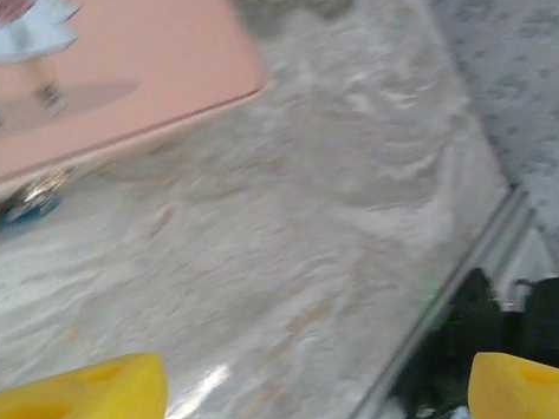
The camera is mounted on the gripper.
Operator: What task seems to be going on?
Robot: The gripper is held over a marble-patterned surface, but it isn't clear what task is being done.
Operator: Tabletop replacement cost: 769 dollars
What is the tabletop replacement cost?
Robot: 769 dollars
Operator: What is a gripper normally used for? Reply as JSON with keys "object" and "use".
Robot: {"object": "gripper", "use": "grasping and holding things"}
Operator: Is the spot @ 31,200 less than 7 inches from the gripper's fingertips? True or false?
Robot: true
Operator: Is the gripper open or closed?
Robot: The gripper is open, with its two yellow fingers far apart.
